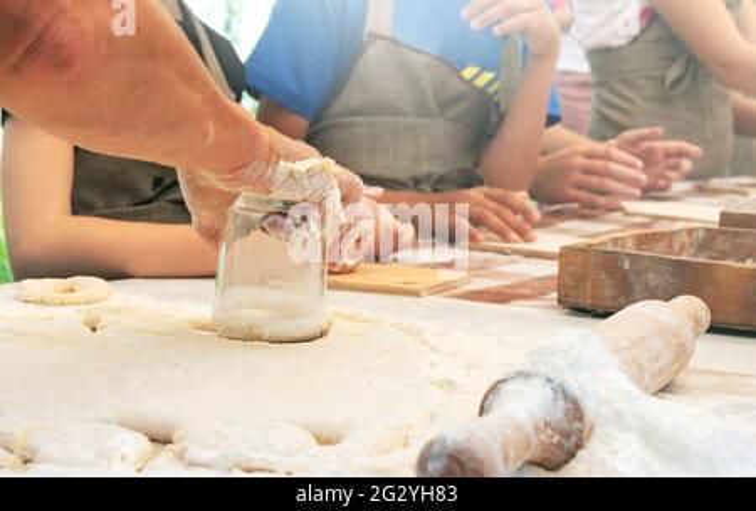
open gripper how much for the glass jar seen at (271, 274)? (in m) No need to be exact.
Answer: About 0.10 m.
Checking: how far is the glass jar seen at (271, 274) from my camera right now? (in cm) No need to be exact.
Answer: It's roughly 149 cm from the lens.
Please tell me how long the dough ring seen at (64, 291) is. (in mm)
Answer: Somewhere around 89 mm.
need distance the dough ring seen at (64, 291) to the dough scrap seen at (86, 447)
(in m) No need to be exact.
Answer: Looks like 0.47 m.
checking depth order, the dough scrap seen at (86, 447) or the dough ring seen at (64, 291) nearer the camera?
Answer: The nearer one is the dough scrap.
